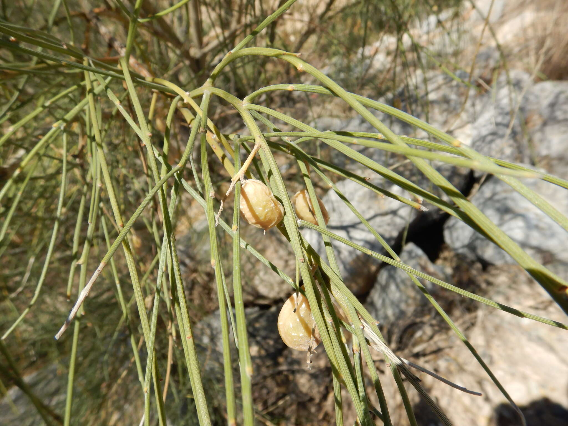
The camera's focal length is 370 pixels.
Could you tell me the width of the pale yellow seed pod at pixel (298, 324)? Answer in a sentence. A grasp on the pale yellow seed pod at pixel (298, 324) requires a jaw opening of about 0.009 metres.
Looking at this picture, how long is the pale yellow seed pod at pixel (298, 324)? Answer in a sentence. The longest measurement of the pale yellow seed pod at pixel (298, 324) is around 0.014 metres.
How far from the pale yellow seed pod at pixel (298, 324) is the small brown branch fragment at pixel (80, 300)? Answer in a sentence. The Euclidean distance from the small brown branch fragment at pixel (80, 300) to the pale yellow seed pod at pixel (298, 324) measures 0.048 metres.
